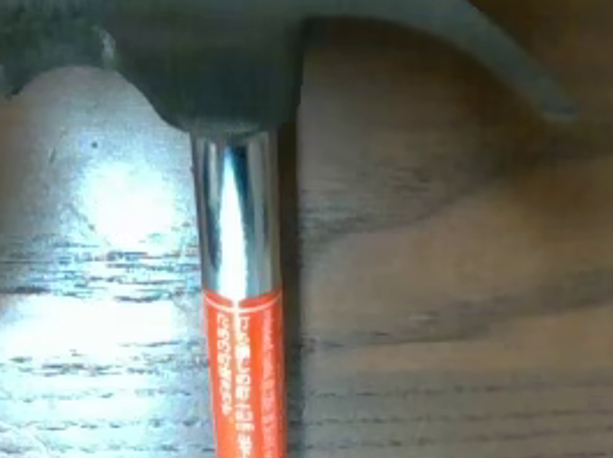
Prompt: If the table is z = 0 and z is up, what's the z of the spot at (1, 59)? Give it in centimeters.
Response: 1.5

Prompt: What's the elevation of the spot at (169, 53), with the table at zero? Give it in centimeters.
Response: 1.5

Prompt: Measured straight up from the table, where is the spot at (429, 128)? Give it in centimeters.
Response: 0.0

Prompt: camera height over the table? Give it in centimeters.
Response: 8.4

